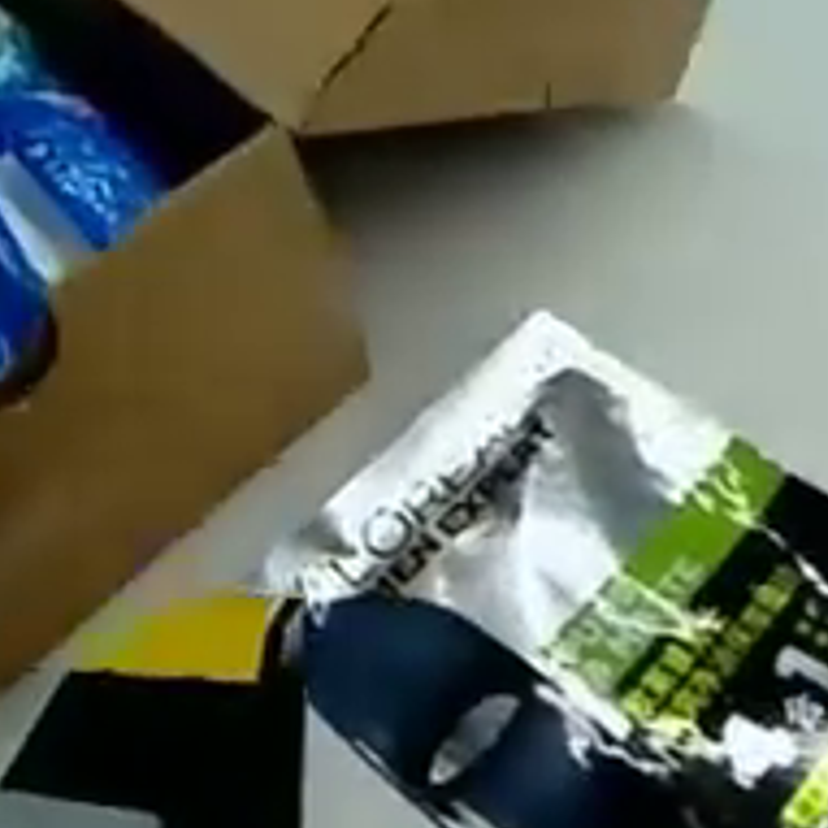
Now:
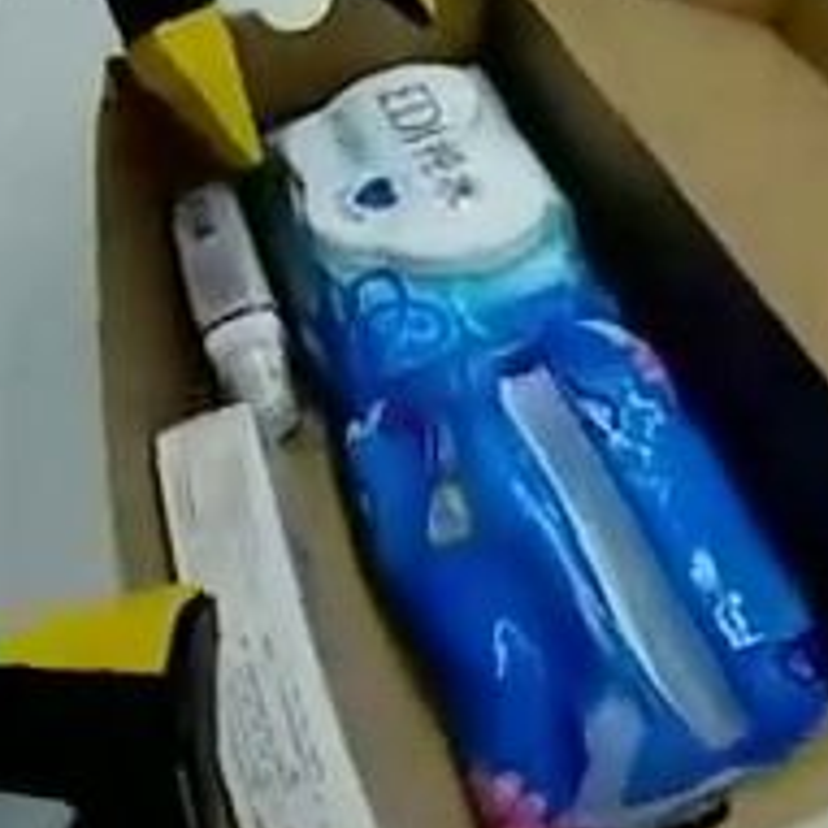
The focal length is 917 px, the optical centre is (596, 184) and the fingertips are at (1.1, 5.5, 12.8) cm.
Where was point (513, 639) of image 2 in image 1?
out of view
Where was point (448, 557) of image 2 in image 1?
out of view
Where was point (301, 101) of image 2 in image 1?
out of view
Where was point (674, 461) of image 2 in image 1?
[95, 162]
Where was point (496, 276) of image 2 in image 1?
out of view
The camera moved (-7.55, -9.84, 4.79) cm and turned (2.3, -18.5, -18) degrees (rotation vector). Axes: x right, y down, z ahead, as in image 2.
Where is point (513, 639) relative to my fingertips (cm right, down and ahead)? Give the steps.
Match in image 1: out of view, so can't triangulate
Estimated depth ≈ 18.8 cm
Right of the camera ≈ -1.9 cm
Down from the camera ≈ 10.3 cm
From the fingertips = (right, down, depth) − fingertips = (-1.9, 10.3, 18.8) − (1.1, 5.5, 12.8) = (-3.0, 4.8, 6.0) cm
Between the fingers? no
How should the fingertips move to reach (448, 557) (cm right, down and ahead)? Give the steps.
Match in image 1: out of view, so can't triangulate
Estimated depth ≈ 20.1 cm
Right of the camera ≈ -3.5 cm
Down from the camera ≈ 8.8 cm
From the fingertips = (right, down, depth) − fingertips = (-3.5, 8.8, 20.1) − (1.1, 5.5, 12.8) = (-4.6, 3.3, 7.3) cm
Between the fingers? no
